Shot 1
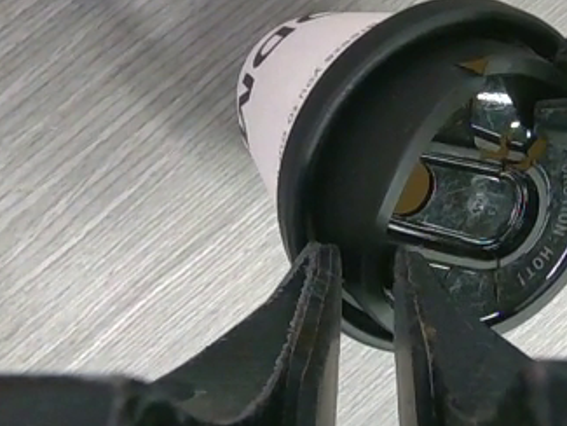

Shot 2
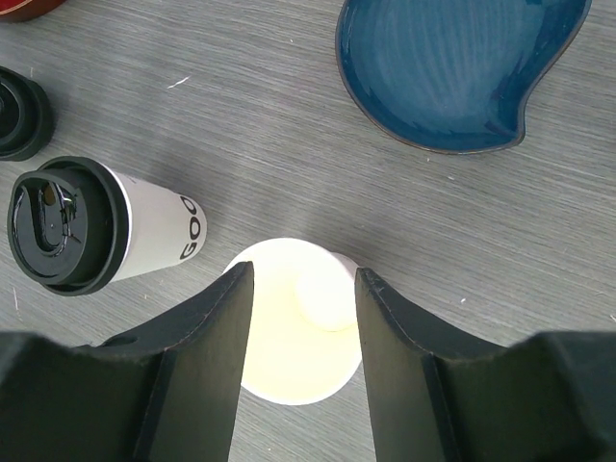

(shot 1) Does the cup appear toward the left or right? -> Right
